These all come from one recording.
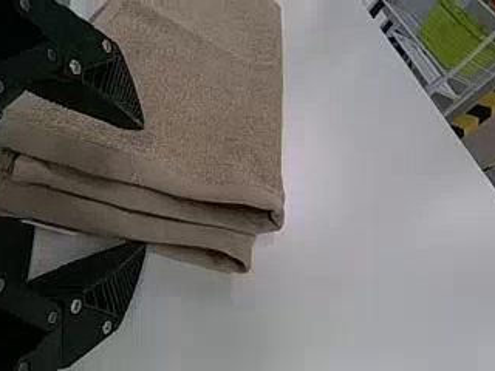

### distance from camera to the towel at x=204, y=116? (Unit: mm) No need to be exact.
262 mm

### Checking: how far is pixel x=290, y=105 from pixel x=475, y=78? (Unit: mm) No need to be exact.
1615 mm

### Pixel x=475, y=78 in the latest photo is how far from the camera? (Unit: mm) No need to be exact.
1526 mm

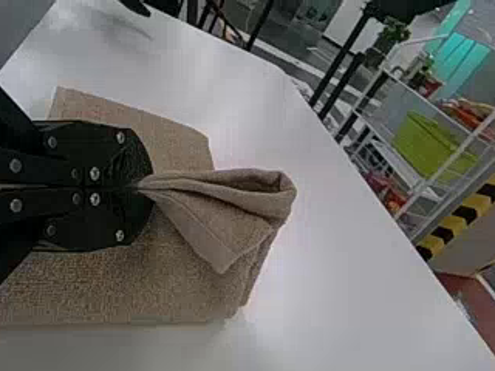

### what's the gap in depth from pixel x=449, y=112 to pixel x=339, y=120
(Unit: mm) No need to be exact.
2895 mm

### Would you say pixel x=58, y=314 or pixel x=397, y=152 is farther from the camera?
pixel x=397, y=152

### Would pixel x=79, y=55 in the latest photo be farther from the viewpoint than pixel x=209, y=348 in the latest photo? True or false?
true

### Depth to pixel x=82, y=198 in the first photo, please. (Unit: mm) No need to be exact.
194 mm

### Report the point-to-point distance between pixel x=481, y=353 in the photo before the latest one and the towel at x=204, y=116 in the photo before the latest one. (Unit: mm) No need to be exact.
303 mm

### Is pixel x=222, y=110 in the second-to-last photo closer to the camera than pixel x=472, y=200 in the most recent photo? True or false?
true

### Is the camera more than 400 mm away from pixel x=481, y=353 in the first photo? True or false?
false

